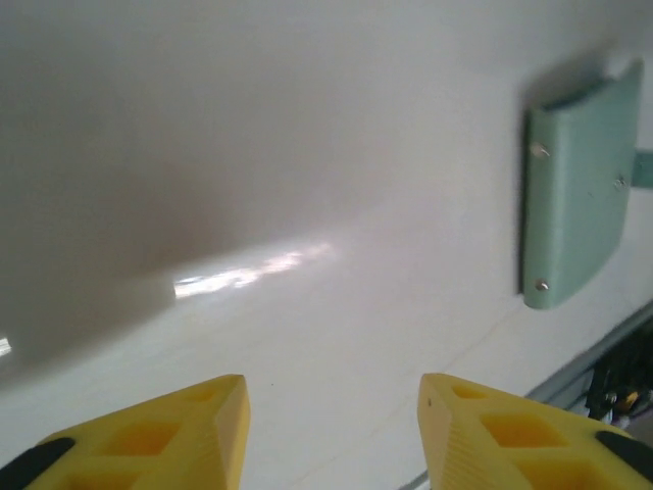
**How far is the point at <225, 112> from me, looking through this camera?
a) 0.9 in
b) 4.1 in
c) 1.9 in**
b) 4.1 in

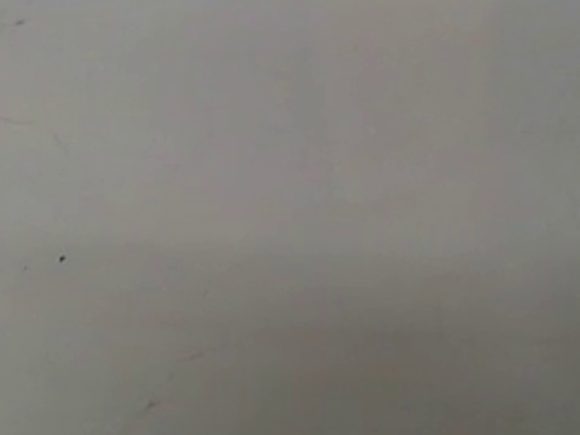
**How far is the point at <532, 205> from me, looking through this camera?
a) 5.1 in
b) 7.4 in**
b) 7.4 in

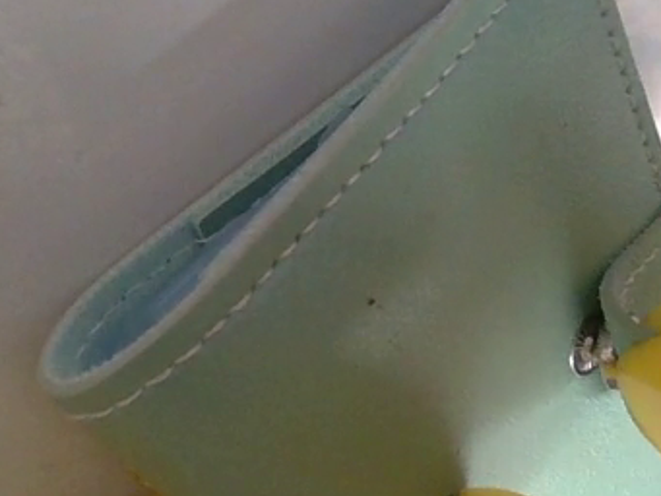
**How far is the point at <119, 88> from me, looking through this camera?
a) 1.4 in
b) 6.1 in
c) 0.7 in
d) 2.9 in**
d) 2.9 in

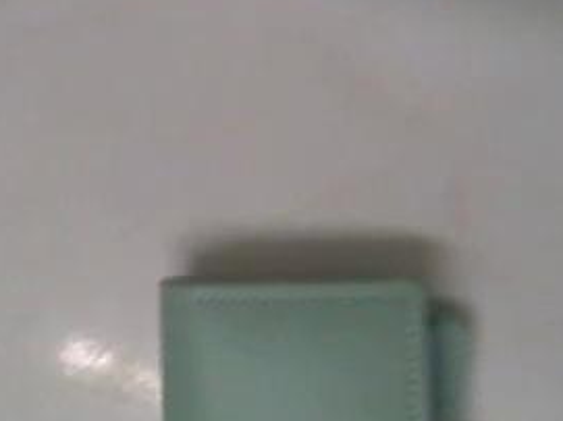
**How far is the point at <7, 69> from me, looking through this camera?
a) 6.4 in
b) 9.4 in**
b) 9.4 in

